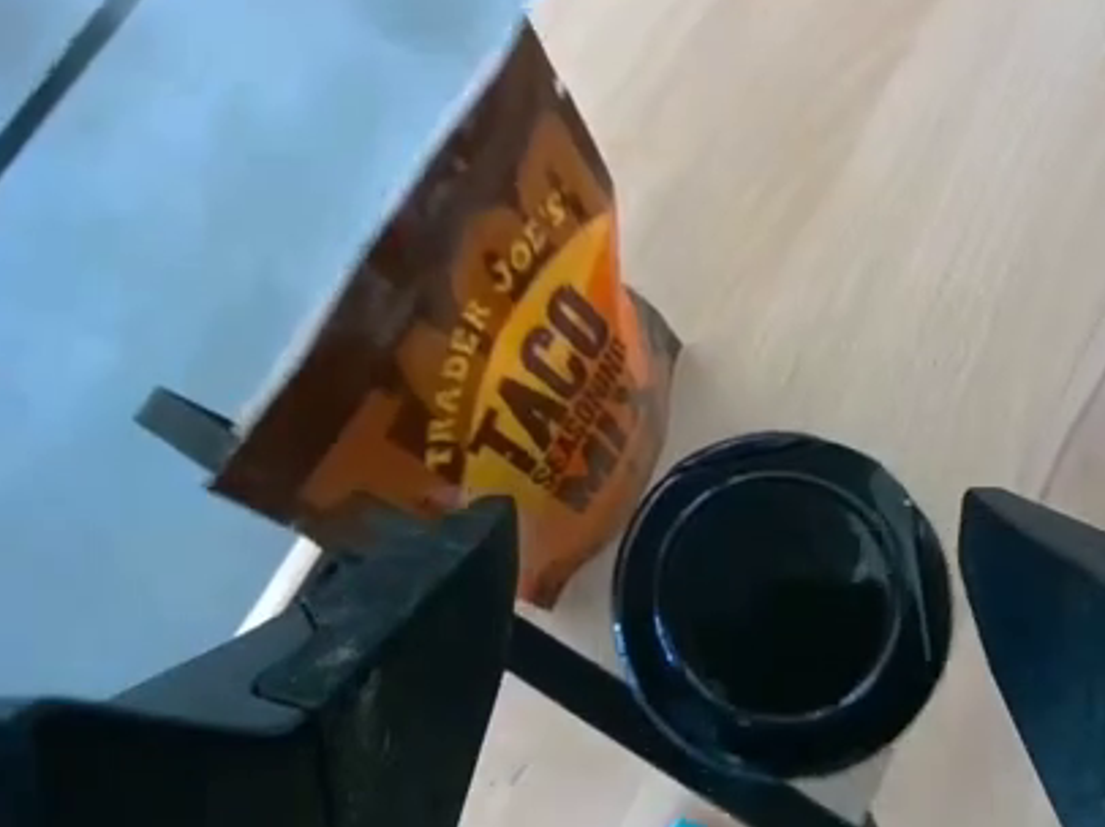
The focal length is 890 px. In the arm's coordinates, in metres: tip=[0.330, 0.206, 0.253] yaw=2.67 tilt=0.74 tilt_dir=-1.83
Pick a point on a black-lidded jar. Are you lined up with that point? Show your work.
Black-lidded jar: at (779, 627)
Spot straight below the gripper: (734, 536)
Offset right in the picture: about 0.005 m
Offset up in the picture: about -0.012 m
Picture right, in the arm's axes = (cos(yaw), sin(yaw)) = (cos(2.67), sin(2.67)) = (-0.891, 0.454)
Picture up, in the arm's axes = (-sin(yaw), cos(yaw)) = (-0.454, -0.891)
Move = offset right * picture right + offset up * picture up = 0.005 * (-0.891, 0.454) + (-0.012) * (-0.454, -0.891) = (0.001, 0.013) m
Goal = tip + move = (0.330, 0.206) + (0.001, 0.013) = (0.331, 0.219) m
Length of the move = sqrt(0.001^2 + 0.013^2) = 0.013 m
Lined up (within 0.02 m)? 0.013 < 0.02, so yes
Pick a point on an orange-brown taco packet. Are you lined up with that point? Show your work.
Orange-brown taco packet: at (453, 355)
Spot straight below the gripper: (734, 536)
Offset right in the picture: about -0.043 m
Offset up in the picture: about 0.030 m
Picture right, in the arm's axes = (cos(yaw), sin(yaw)) = (cos(2.67), sin(2.67)) = (-0.891, 0.454)
Picture up, in the arm's axes = (-sin(yaw), cos(yaw)) = (-0.454, -0.891)
Move = offset right * picture right + offset up * picture up = -0.043 * (-0.891, 0.454) + 0.030 * (-0.454, -0.891) = (0.025, -0.046) m
Goal = tip + move = (0.330, 0.206) + (0.025, -0.046) = (0.355, 0.160) m
Length of the move = sqrt(0.025^2 + (-0.046)^2) = 0.052 m
Lined up (within 0.02 m)? 0.052 >= 0.02, so no
